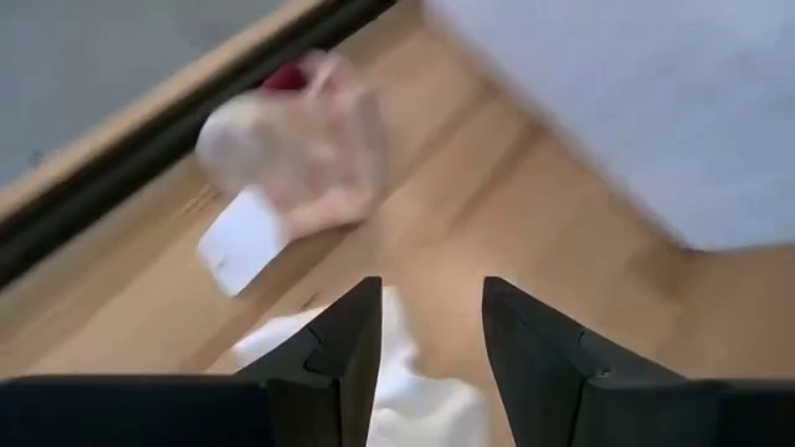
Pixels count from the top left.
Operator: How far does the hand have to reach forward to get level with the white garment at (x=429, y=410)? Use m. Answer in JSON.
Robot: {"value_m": 0.058}
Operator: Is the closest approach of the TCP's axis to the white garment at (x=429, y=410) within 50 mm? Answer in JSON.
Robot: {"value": false}
